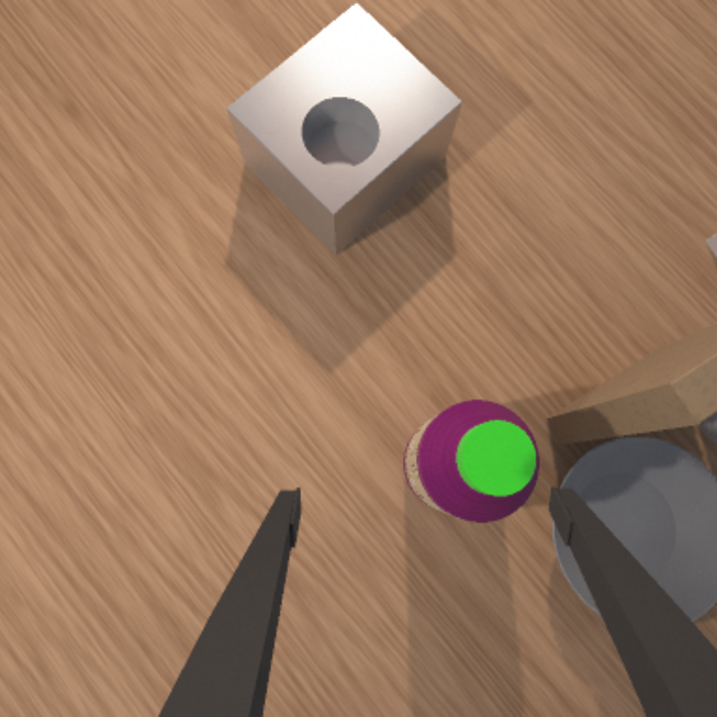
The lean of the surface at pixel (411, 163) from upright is 0°.
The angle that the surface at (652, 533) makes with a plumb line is 90°.
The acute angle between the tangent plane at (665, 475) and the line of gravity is 38°.
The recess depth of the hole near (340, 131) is 0.023 metres.
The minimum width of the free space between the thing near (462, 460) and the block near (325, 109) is 0.120 metres.
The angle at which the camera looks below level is 79°.
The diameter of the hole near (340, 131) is 0.043 metres.
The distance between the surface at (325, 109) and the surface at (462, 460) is 0.219 metres.
